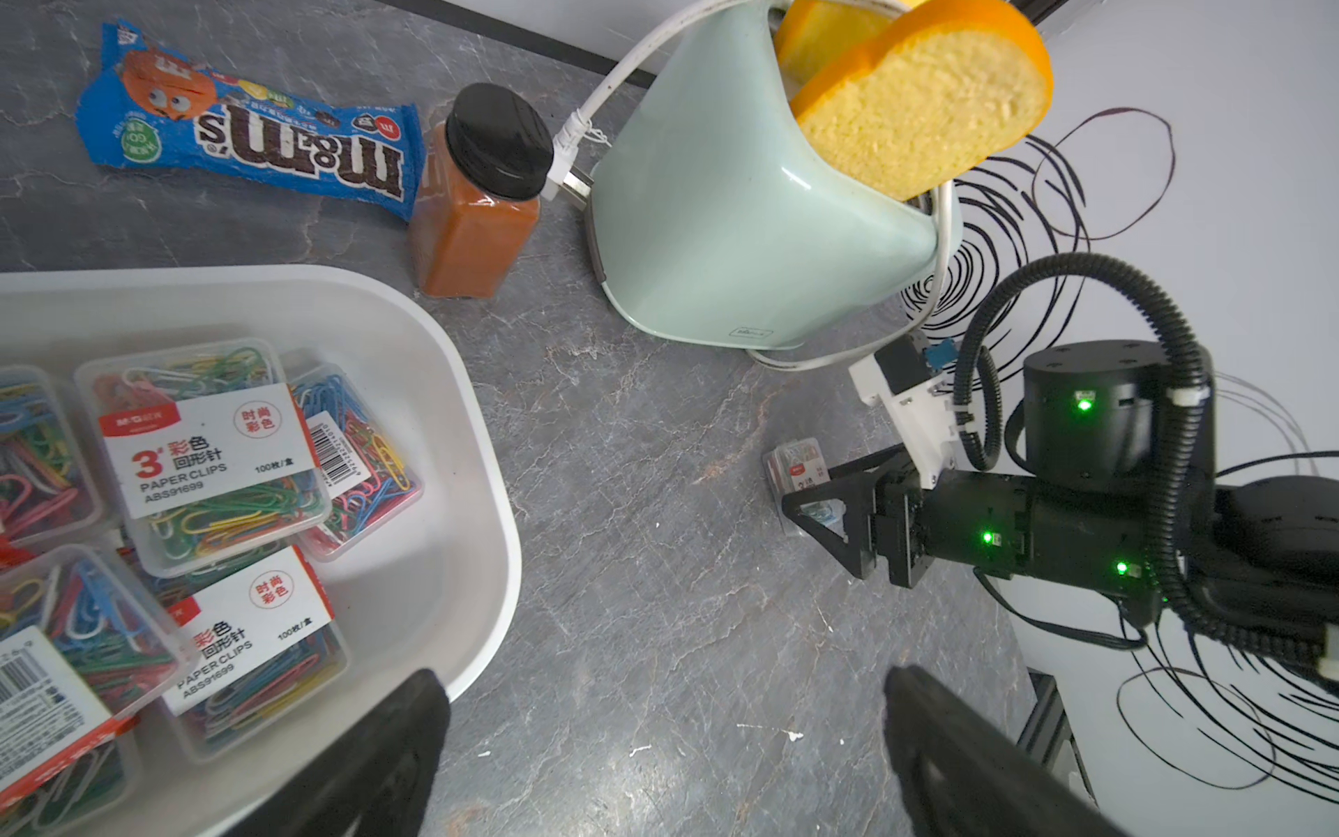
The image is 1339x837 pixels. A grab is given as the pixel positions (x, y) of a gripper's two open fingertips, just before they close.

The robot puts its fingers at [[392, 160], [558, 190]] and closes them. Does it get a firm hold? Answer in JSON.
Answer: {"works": true}

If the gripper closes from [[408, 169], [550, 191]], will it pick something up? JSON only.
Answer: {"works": true}

